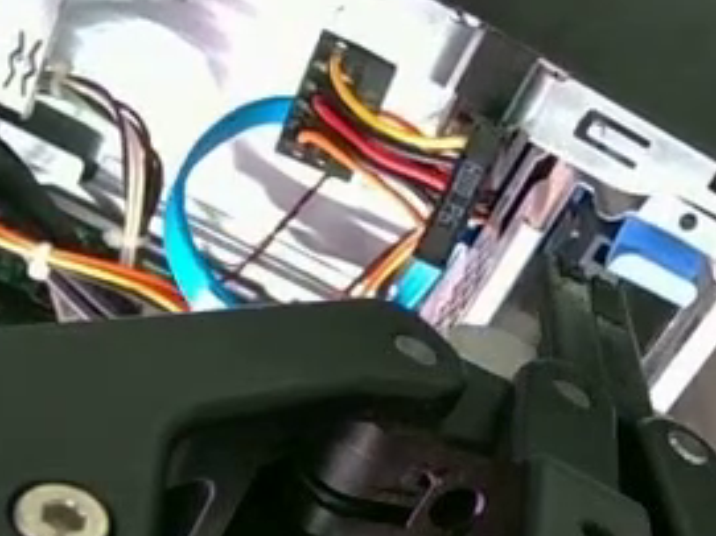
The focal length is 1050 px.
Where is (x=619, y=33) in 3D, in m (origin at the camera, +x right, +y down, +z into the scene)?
(0.039, -0.035, 0.156)

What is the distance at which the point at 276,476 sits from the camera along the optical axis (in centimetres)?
11.0

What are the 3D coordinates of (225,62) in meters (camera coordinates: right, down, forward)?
(-0.040, -0.064, 0.346)

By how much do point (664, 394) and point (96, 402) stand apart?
14.1cm

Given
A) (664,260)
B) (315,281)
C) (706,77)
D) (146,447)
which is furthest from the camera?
(315,281)

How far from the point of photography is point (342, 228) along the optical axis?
0.366 m

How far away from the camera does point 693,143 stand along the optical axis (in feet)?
0.529

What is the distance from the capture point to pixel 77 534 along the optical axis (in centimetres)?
7.2

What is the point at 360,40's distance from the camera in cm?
16.6

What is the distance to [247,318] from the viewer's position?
0.106 metres

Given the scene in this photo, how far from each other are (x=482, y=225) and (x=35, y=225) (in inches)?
4.33

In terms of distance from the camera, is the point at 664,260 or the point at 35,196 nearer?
the point at 664,260

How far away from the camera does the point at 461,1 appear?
0.158 m

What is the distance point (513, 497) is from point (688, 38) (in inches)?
3.51

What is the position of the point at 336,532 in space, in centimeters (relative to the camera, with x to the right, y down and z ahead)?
(-0.2, 2.8, 10.9)

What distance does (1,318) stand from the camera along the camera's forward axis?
36.1 centimetres

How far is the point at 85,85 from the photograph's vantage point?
31.3 centimetres

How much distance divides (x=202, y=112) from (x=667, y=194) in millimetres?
214

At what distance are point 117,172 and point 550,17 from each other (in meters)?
0.233

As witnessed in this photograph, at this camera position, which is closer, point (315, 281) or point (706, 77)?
point (706, 77)

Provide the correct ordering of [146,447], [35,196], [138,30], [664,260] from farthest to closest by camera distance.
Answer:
[138,30] → [35,196] → [664,260] → [146,447]
